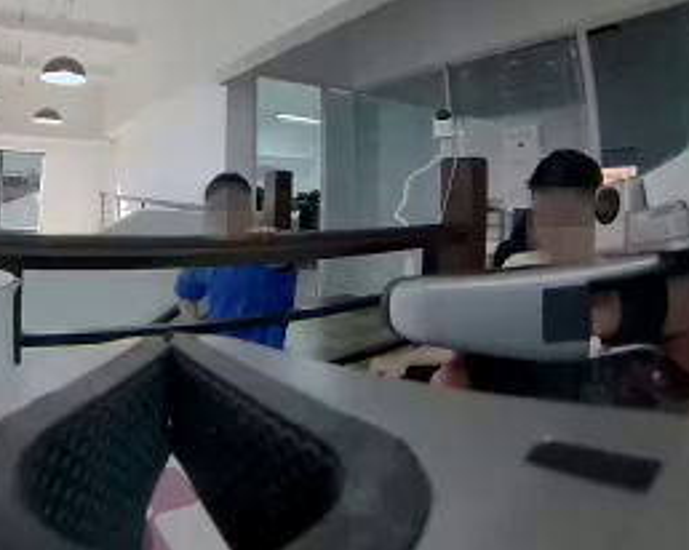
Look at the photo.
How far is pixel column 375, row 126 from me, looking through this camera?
It's 4.68 m away.
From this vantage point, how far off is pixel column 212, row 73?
About 3.12 m.
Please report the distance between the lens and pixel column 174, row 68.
The camera is 3.69 m from pixel column 174, row 68.
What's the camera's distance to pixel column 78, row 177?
I'd say 5.14 m.
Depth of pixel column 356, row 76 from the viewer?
I'd estimate 4.15 m.
